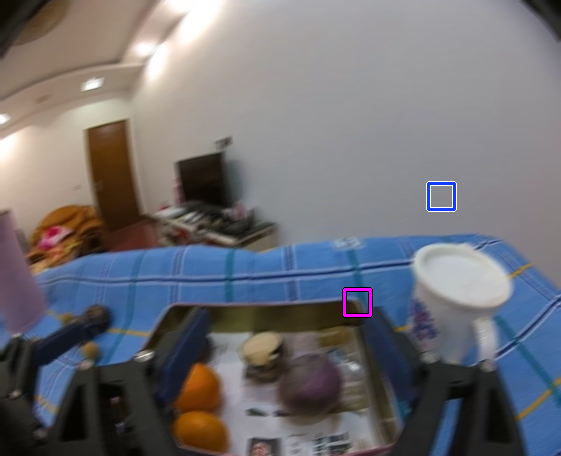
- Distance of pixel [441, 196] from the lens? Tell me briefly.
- Somewhere near 86.2 cm.
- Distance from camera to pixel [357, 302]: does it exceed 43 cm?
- No.
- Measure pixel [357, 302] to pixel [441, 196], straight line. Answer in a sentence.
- The distance is about 96.8 cm.
